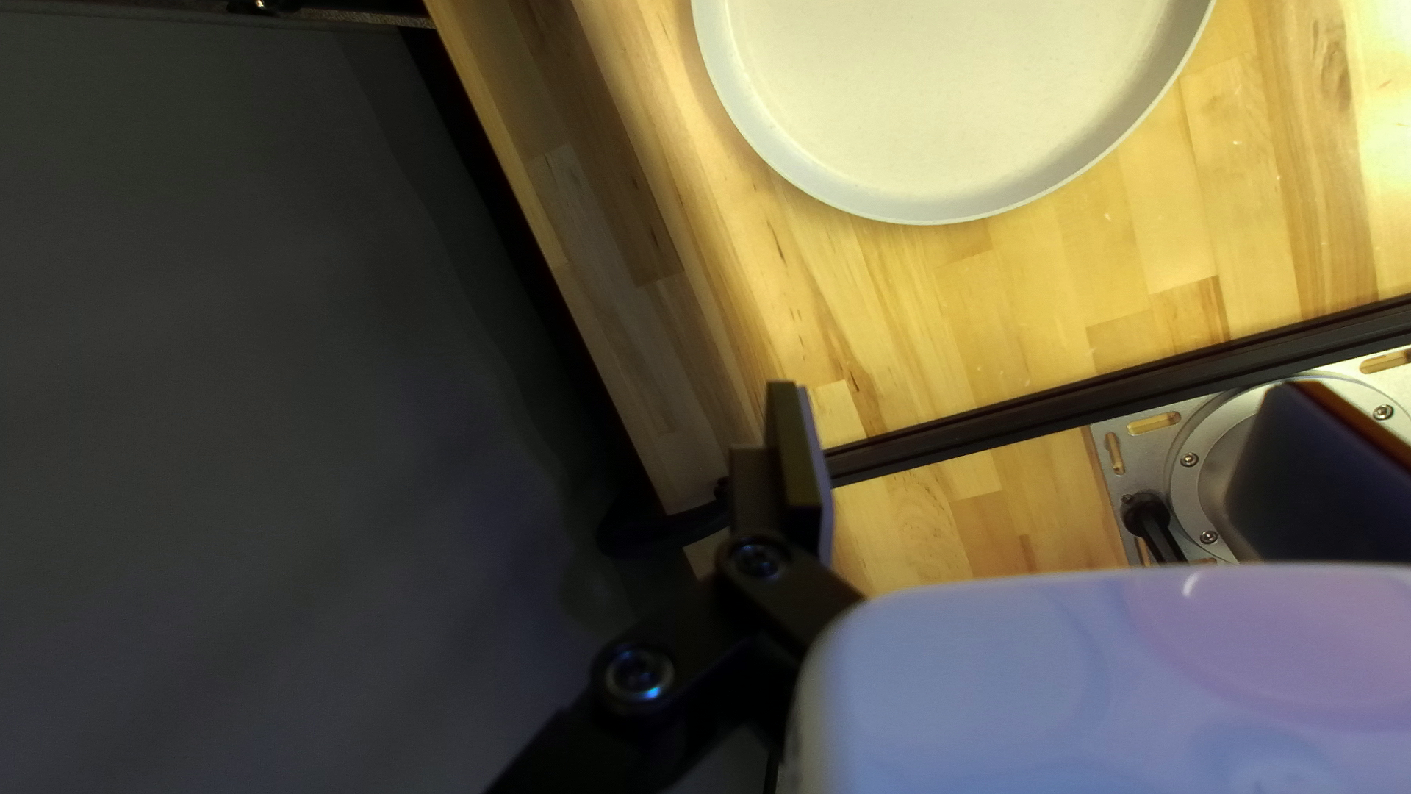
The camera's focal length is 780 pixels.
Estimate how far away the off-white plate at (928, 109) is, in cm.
39.8
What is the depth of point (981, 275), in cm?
44.9
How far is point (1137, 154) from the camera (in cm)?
40.8
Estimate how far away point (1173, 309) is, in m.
0.43
